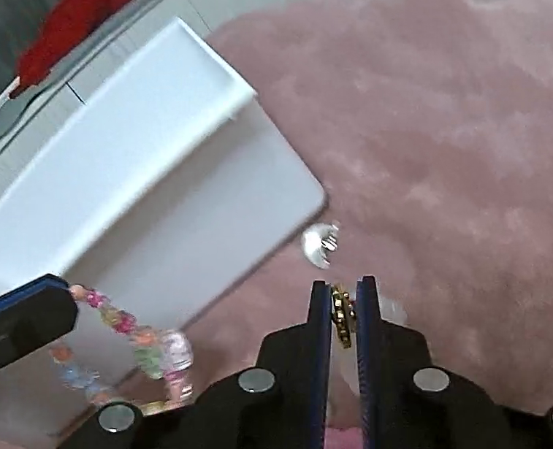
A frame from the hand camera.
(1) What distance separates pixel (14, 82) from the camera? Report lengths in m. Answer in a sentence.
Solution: The z-distance from the camera to pixel (14, 82) is 1.295 m.
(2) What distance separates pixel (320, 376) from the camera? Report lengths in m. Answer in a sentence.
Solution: The z-distance from the camera to pixel (320, 376) is 0.086 m.
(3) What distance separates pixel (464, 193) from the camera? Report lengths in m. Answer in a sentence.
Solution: The z-distance from the camera to pixel (464, 193) is 0.208 m.
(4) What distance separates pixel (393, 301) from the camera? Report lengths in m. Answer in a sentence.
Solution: The z-distance from the camera to pixel (393, 301) is 0.207 m.
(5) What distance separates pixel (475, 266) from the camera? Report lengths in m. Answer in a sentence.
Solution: The z-distance from the camera to pixel (475, 266) is 0.188 m.
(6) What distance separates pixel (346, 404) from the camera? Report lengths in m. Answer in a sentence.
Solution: The z-distance from the camera to pixel (346, 404) is 0.193 m.
